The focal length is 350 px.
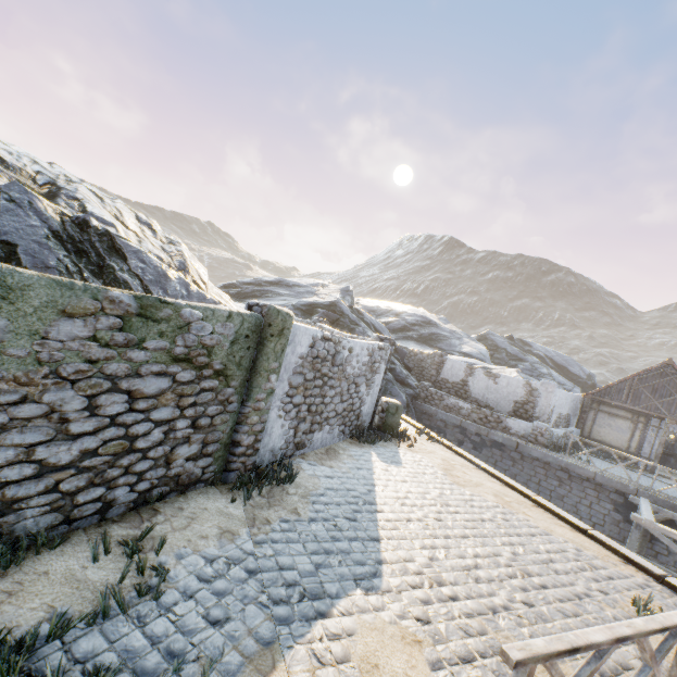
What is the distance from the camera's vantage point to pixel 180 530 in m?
4.65

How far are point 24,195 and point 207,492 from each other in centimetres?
594

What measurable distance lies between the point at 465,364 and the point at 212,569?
61.6 ft

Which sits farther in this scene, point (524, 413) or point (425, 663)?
point (524, 413)

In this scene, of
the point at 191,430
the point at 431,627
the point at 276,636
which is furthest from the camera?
the point at 191,430

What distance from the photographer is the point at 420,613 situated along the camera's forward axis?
4.36 metres

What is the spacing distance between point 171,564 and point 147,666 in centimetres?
118

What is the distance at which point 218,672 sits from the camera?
3.05m

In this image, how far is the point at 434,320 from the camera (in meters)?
35.6

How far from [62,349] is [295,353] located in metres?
3.98

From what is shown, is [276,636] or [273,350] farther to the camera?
[273,350]

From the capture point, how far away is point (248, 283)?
29391 millimetres

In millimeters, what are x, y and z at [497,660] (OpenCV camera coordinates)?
(1817, 3691, 3988)

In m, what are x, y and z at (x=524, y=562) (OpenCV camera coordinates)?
(3.32, 4.01, 6.23)

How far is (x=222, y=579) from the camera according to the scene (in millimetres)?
4043

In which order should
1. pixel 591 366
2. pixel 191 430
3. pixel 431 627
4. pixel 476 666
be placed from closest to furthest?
pixel 476 666 < pixel 431 627 < pixel 191 430 < pixel 591 366

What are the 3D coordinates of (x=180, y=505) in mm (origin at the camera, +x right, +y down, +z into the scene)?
(-2353, 2506, 5165)

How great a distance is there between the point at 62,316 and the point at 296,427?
16.9ft

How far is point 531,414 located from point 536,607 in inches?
582

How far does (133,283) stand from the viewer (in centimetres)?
641

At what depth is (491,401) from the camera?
19.4 m

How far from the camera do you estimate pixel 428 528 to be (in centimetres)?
648

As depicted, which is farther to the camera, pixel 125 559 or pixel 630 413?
pixel 630 413
